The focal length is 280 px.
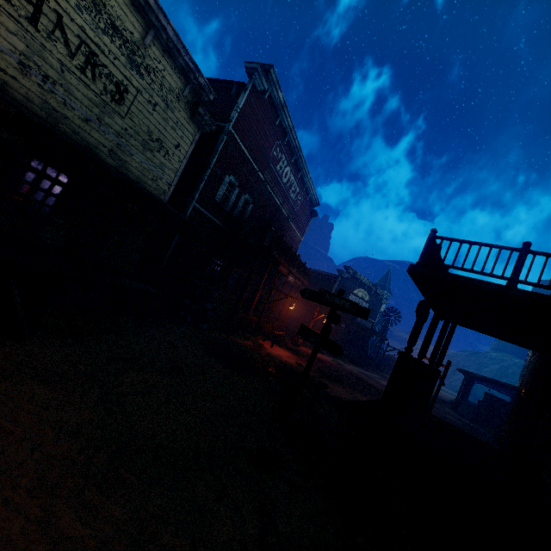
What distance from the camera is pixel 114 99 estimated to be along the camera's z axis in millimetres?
8180

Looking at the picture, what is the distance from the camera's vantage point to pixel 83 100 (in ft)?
24.7

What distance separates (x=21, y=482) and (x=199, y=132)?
11.8 m

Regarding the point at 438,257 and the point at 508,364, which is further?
the point at 508,364

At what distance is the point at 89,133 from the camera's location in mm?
7945

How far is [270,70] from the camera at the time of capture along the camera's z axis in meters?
13.6

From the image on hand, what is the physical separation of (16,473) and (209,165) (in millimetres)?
12273

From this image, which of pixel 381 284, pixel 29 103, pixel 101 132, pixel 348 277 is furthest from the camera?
pixel 381 284

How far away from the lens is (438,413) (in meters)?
18.9

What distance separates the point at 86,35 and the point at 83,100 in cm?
151

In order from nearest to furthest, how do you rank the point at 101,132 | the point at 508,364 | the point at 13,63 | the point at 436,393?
1. the point at 13,63
2. the point at 101,132
3. the point at 436,393
4. the point at 508,364

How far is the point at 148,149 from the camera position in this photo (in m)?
9.70

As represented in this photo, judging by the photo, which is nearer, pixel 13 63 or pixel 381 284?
pixel 13 63

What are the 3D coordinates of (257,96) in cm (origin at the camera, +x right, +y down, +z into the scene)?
(-89, -905, 1395)

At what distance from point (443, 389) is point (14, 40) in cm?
6601

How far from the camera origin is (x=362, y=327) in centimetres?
2952

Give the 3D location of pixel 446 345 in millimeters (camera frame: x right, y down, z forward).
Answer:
(6780, 2784, 10930)

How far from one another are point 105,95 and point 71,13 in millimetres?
1712

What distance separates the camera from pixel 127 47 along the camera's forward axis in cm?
800

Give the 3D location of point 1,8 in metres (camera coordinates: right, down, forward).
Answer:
(-5.70, -5.55, 5.72)

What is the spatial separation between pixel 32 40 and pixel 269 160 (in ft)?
39.5

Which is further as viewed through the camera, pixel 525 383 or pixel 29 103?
pixel 525 383

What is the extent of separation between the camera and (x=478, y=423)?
23125 millimetres
